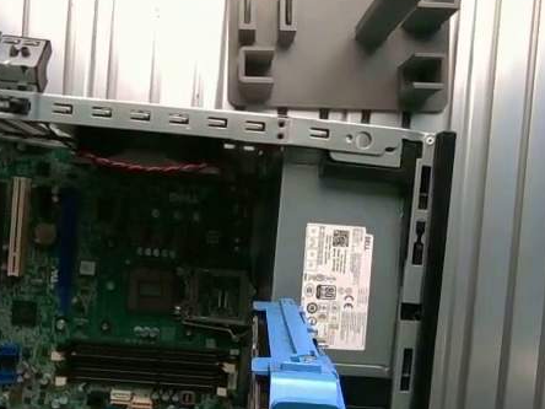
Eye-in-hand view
1. If you measured straight from pixel (185, 359) to pixel (81, 105) with a ruler, what would you get? Round it. Reply in plain English.
Estimated: 10 inches.
2. If you measured straight from pixel (410, 312) to pixel (112, 102) with a ruler, what would you get? Round it. Reply in plain English.
Estimated: 8 inches.
3. If you measured straight from pixel (429, 54) to pixel (120, 339) with a ruler, what would you get? Round it. Reply in plain English.
Estimated: 14 inches.
4. Which would the camera see as farther away: pixel (361, 279) or pixel (120, 339)? Reply in plain English.
My answer is pixel (120, 339).
5. Can you tell how far pixel (81, 105) is from the camera? Round it. Reply in plain English.
About 11 inches from the camera.
6. Compared with pixel (112, 102), is pixel (429, 54) closer to the camera? (yes/no)
No
7. distance camera pixel (410, 312)
Round it. Reply in plain English.
It's roughly 12 inches from the lens.
8. is pixel (185, 359) closer than 8 inches to the camera
(yes/no)
No
